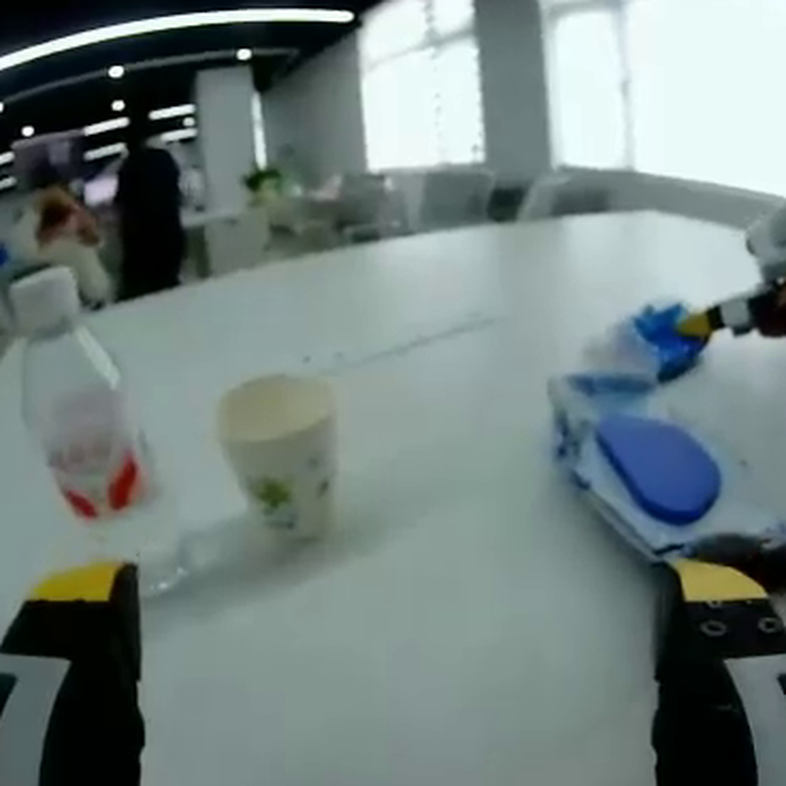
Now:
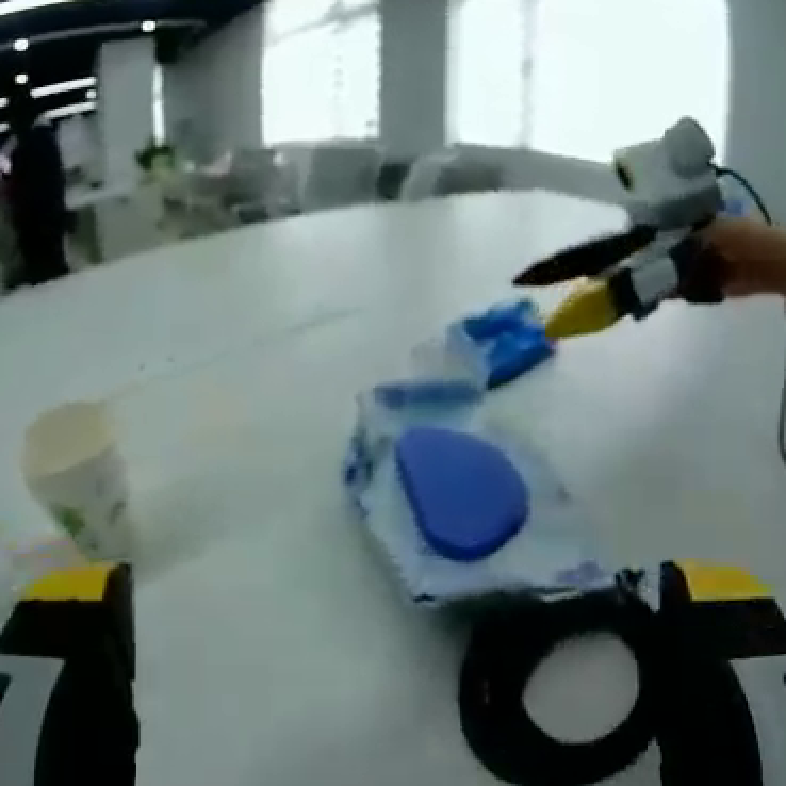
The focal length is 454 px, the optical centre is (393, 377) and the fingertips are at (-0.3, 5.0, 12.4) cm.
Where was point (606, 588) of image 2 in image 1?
out of view
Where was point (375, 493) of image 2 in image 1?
[588, 467]
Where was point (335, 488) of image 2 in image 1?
[537, 470]
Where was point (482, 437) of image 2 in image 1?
[667, 421]
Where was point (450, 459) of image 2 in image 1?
[646, 438]
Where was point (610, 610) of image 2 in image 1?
out of view
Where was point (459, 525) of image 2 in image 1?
[671, 492]
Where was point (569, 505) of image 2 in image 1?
[750, 477]
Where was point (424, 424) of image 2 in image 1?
[613, 411]
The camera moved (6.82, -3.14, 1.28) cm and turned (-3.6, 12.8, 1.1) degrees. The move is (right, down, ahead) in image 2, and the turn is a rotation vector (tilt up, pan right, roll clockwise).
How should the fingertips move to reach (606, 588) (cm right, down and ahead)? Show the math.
Same point in image 1: out of view, so can't triangulate
Depth ≈ 18.4 cm
Right of the camera ≈ 10.3 cm
Down from the camera ≈ 10.2 cm
From the fingertips = (right, down, depth) - fingertips = (10.3, 10.2, 18.4) - (-0.3, 5.0, 12.4) = (10.6, 5.2, 6.0) cm
Between the fingers? no
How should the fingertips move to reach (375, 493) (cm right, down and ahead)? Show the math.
Same point in image 1: (588, 467)
Lens distortion: too large to triangulate
Depth ≈ 25.6 cm
Right of the camera ≈ -1.0 cm
Down from the camera ≈ 6.7 cm
From the fingertips = (right, down, depth) - fingertips = (-1.0, 6.7, 25.6) - (-0.3, 5.0, 12.4) = (-0.7, 1.7, 13.2) cm
Between the fingers? no
